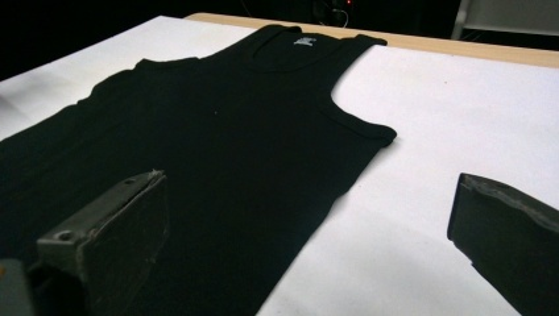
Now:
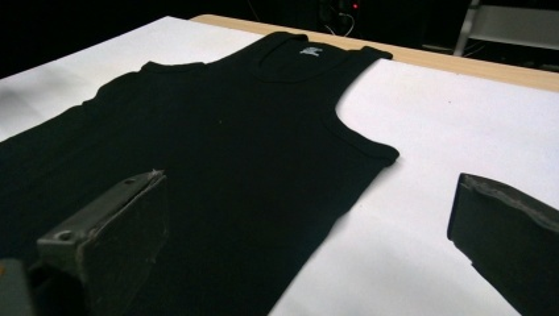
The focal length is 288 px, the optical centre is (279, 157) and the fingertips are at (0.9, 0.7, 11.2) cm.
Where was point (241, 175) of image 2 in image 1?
[238, 163]
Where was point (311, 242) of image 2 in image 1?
[311, 224]
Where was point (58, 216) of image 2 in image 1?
[56, 213]
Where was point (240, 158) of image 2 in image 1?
[237, 147]
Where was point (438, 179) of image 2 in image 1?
[436, 157]
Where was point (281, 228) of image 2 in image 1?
[279, 212]
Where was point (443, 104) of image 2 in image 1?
[440, 85]
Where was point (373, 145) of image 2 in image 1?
[369, 126]
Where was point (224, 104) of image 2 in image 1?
[219, 96]
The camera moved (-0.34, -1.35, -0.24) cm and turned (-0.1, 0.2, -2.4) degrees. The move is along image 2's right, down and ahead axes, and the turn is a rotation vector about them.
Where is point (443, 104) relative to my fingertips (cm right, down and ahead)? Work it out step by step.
Match in image 1: (440, 85)
Lens distortion: small
Corrected for the turn = (440, 85) rotated by (0.1, -0.2, 2.4) degrees = (442, 91)
Disparity in y = 91 - 104 = -13 px
Pixels from centre = 91 - 157 = -66 px
Depth = (focal length * move down - pixels from centre * move ahead) / disparity = (288 * (-1.35) - (-66) * (-0.24)) / (-13) = (-388.8 - 15.84) / (-13) = -404.64 / (-13) = 31.1 cm
Right of the camera: about 17.9 cm
Down from the camera: about -5.8 cm
Offset = (right, down, depth) - fingertips = (17.9, -5.8, 31.1) - (0.9, 0.7, 11.2) = (17.0, -6.5, 19.9) cm
Between the fingers? no
